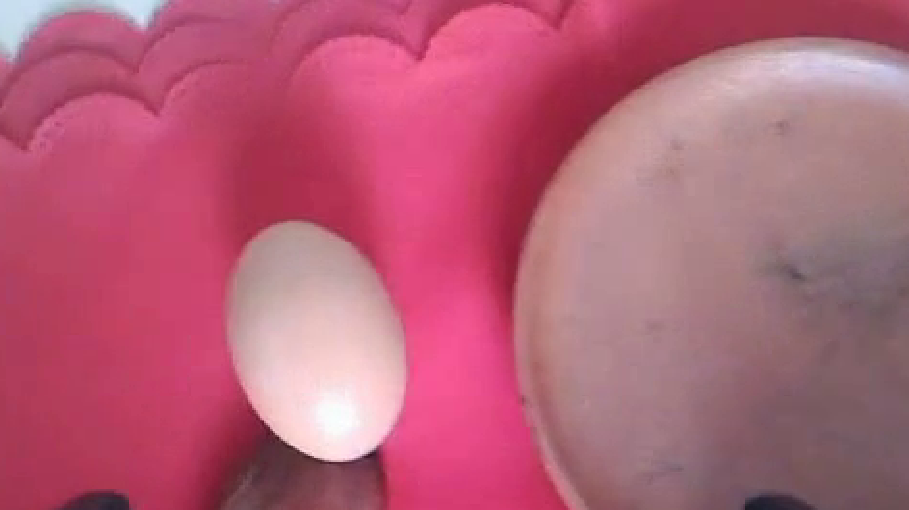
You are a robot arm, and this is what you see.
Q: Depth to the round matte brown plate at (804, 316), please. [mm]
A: 242
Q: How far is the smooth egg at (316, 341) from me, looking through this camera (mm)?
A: 213
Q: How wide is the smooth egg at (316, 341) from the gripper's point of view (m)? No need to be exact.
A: 0.04
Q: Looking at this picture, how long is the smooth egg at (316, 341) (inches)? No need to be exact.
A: 2
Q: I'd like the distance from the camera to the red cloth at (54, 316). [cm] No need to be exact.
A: 25
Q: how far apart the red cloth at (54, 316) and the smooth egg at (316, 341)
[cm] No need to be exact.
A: 8
